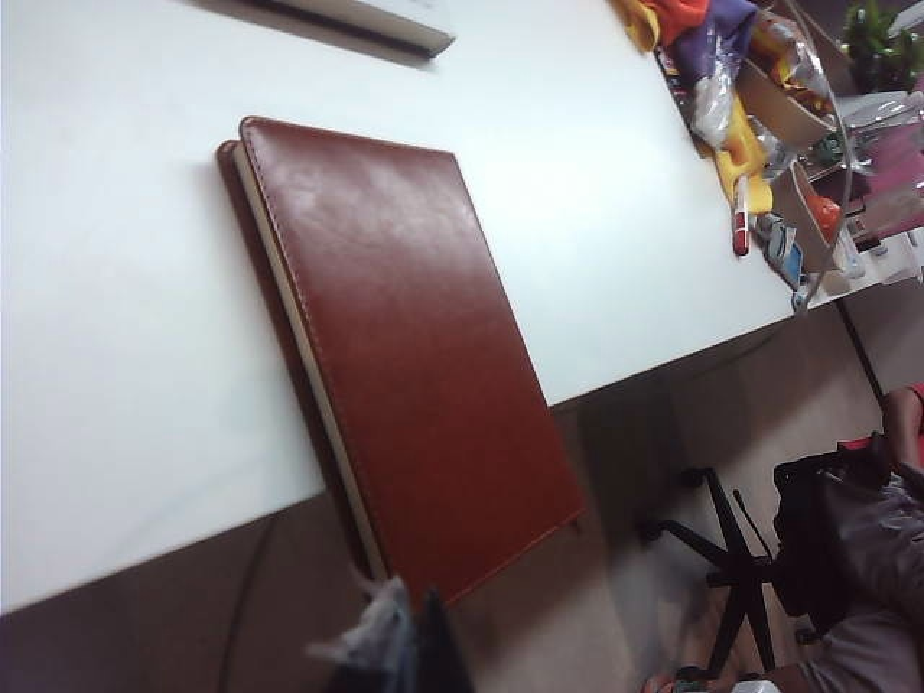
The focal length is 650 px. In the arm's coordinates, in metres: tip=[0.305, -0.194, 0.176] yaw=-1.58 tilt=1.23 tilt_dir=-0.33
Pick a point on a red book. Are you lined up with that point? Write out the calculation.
Red book: pixel (419, 361)
Spot straight below the gripper: (80, 692)
Error right in the image ≈ 0.089 m
Error up in the image ≈ 0.142 m
Image right, in the arm's axes = (cos(yaw), sin(yaw)) = (cos(-1.58), sin(-1.58)) = (-0.009, -1.000)
Image up, in the arm's axes = (-sin(yaw), cos(yaw)) = (1.000, -0.009)
Move = error right × image right + error up × image up = 0.089 × (-0.009, -1.000) + 0.142 × (1.000, -0.009) = (0.141, -0.090) m
New position = tip + move = (0.305, -0.194) + (0.141, -0.090) = (0.446, -0.284) m
Distance to move = √(0.141² + (-0.090)²) = 0.167 m
Lined up (within 0.02 m)? 0.167 ≥ 0.02, so no
